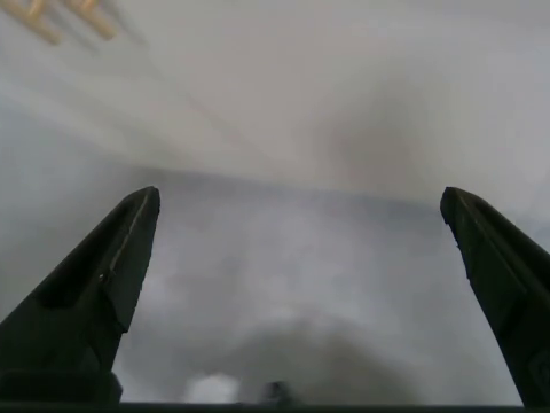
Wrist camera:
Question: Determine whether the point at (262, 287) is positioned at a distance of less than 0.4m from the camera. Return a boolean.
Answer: False

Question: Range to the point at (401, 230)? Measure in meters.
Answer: 0.694m.

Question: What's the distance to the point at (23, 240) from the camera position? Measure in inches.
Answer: 28.7in.

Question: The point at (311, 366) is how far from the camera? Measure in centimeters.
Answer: 71.9cm.

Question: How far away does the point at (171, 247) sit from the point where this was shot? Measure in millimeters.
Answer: 965mm.

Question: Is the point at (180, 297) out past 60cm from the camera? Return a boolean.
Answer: True

